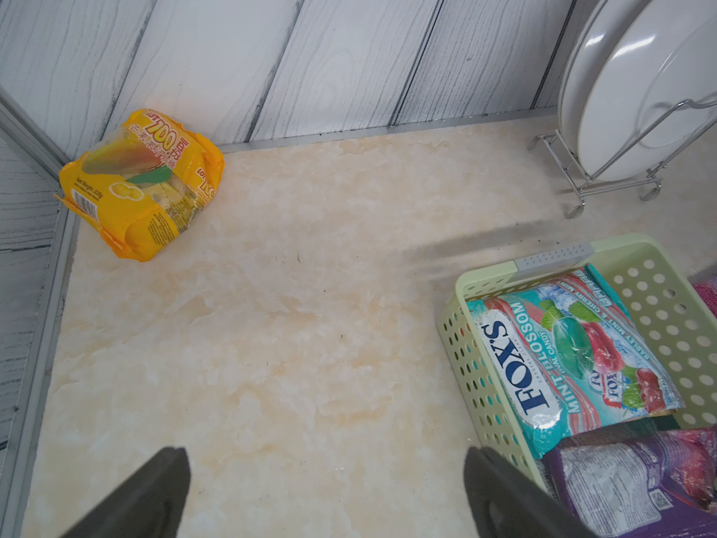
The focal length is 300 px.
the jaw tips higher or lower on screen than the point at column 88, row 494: higher
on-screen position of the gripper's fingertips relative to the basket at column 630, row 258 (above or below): below
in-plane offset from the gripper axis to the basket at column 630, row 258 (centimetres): right by 32.0 and down by 2.7
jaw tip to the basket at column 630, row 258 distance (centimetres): 39.0
